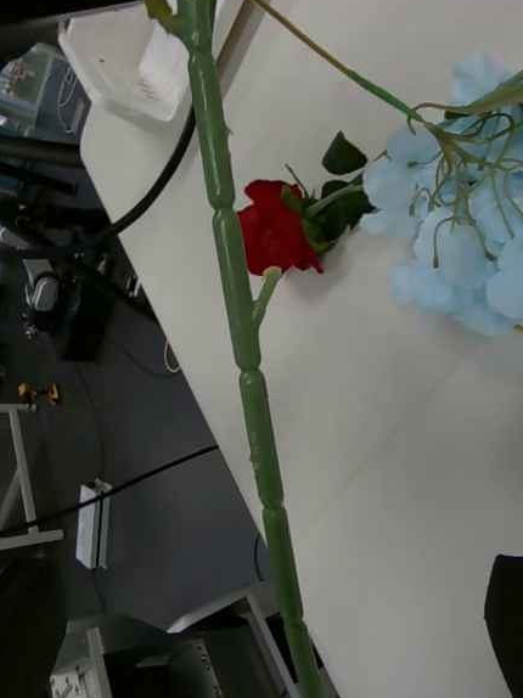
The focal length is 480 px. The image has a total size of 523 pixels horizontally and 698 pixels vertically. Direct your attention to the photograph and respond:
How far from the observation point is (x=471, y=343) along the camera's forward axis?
1.002 ft

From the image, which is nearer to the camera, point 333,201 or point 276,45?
point 333,201

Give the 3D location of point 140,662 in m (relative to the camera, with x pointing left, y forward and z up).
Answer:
(0.136, 0.543, -0.353)

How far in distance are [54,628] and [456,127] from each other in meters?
0.287

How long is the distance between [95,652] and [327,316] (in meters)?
0.394

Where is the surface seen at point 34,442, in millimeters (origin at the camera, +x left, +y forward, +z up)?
(1545, 3267, -633)

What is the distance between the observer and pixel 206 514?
1747 millimetres

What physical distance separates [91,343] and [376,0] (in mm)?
2387

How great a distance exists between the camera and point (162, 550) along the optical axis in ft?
6.406

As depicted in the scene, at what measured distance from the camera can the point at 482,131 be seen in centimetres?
25.3

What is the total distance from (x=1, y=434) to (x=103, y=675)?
128.89 inches

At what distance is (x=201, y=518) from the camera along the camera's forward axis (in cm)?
177.1

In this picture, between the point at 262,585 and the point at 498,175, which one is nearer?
the point at 498,175

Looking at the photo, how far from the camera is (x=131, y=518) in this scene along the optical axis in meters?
2.163

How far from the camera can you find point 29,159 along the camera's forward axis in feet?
3.705

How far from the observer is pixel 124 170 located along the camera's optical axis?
759 mm

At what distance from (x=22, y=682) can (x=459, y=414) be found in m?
0.283

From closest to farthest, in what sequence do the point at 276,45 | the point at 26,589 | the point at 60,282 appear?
1. the point at 26,589
2. the point at 276,45
3. the point at 60,282

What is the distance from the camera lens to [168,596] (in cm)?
188.5

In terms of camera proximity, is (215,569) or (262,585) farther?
(215,569)

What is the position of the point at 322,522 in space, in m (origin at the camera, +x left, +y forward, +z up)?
(-0.049, 0.387, -0.139)

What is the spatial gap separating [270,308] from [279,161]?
0.485ft

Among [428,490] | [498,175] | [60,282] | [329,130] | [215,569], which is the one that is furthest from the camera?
[60,282]
